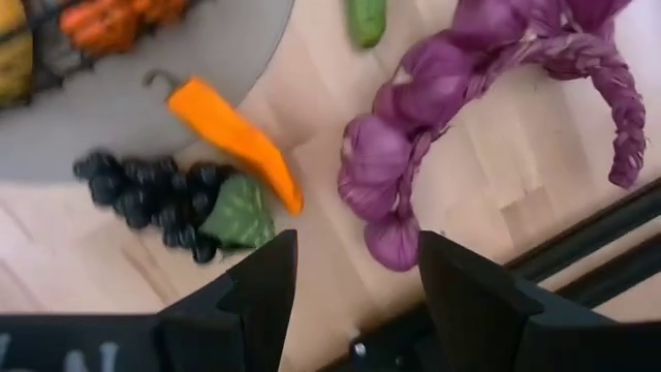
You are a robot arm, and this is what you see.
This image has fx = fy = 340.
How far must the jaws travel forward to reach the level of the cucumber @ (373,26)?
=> about 0.166 m
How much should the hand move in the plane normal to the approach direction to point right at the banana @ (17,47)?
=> left 0.213 m; up 0.064 m
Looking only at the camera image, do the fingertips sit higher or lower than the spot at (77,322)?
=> higher
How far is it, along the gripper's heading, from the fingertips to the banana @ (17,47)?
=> about 0.136 m
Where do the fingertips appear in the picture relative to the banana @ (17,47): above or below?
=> below
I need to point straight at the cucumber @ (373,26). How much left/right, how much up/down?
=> right 0.020 m; up 0.078 m
